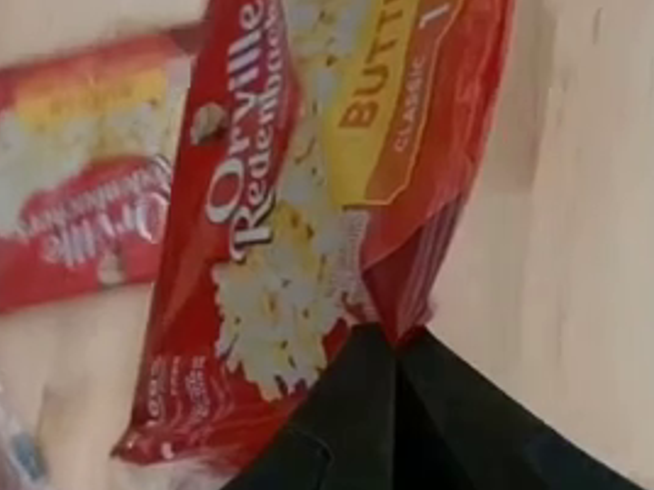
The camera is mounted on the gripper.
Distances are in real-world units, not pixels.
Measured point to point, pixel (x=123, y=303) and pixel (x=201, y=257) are 17.5cm apart.
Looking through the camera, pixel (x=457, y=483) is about 7.2cm away.
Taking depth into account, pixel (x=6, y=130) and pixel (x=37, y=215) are 3.9cm apart.
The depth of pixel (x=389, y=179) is 11.4cm.
